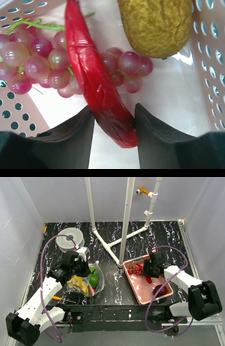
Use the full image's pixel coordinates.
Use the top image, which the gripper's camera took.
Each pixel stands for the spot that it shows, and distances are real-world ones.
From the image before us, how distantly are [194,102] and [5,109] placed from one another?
194 mm

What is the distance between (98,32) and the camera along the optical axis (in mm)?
141

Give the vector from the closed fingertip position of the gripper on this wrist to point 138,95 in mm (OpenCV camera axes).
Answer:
(25, -10, 9)

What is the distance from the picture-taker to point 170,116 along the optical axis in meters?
0.160

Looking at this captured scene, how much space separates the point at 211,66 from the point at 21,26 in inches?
6.22

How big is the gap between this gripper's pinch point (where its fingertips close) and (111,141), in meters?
0.068

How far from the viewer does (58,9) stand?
0.450ft

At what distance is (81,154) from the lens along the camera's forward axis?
86 mm

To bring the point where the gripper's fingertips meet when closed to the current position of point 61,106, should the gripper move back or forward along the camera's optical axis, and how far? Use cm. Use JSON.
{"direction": "forward", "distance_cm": 3.9}

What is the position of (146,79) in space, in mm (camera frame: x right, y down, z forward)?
(33, -5, 149)

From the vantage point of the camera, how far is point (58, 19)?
14.3 centimetres

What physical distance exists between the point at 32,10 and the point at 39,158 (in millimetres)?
121

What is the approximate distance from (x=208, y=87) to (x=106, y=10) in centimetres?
10.6

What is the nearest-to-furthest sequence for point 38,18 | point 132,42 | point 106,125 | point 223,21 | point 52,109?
1. point 223,21
2. point 132,42
3. point 106,125
4. point 38,18
5. point 52,109

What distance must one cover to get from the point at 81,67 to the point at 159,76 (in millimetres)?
79

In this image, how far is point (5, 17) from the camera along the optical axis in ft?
0.397

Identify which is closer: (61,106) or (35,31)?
(35,31)

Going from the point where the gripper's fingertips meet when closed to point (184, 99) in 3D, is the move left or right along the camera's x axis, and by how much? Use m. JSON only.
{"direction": "right", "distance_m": 0.069}

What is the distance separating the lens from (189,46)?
12.7 cm

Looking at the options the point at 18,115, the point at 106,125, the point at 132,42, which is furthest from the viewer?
the point at 18,115

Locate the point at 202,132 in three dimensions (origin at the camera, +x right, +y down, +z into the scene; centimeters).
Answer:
(9.6, 5.1, 15.8)

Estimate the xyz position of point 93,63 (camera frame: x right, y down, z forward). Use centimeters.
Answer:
(-1.2, -1.4, 10.1)

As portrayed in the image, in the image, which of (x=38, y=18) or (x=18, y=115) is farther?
(x=18, y=115)

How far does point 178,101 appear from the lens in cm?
15.1

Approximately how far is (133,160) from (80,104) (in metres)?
0.102

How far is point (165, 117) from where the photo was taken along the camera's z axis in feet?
0.531

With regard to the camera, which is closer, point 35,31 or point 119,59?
point 119,59
